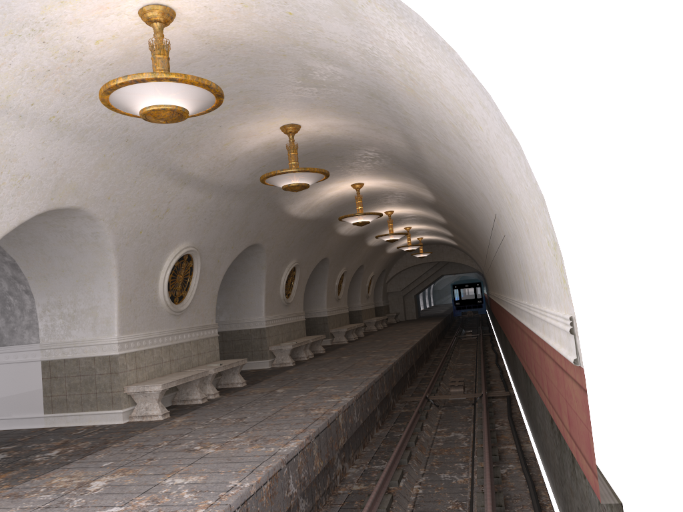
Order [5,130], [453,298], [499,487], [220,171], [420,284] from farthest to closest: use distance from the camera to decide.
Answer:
[453,298], [420,284], [220,171], [499,487], [5,130]

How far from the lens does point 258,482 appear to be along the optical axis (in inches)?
196

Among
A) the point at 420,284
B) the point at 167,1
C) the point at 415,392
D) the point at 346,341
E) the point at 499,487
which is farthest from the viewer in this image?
the point at 420,284

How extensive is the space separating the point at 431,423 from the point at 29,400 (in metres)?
7.04

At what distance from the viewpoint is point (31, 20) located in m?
4.68

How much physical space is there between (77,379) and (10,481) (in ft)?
9.70

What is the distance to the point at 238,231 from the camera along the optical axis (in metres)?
11.7

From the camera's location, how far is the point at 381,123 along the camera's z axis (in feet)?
25.1

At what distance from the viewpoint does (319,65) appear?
5.99 metres

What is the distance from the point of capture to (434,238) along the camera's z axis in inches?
1090

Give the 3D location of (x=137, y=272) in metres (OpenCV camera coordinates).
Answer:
(-3.07, 0.25, 8.90)

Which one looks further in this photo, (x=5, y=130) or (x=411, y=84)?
(x=5, y=130)

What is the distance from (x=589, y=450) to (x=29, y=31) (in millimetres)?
5061

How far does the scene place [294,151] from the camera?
8.50m

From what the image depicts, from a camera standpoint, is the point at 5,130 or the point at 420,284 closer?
the point at 5,130

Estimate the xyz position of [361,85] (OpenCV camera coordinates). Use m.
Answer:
(0.21, -1.79, 6.20)

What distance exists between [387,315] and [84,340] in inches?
960

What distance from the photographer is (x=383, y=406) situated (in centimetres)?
1195

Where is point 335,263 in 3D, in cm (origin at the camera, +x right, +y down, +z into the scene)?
(-19, 24, 2023)

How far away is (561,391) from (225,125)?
5.61 meters

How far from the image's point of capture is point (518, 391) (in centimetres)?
1258

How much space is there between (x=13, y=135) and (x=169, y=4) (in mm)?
2098

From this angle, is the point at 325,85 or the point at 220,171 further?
the point at 220,171
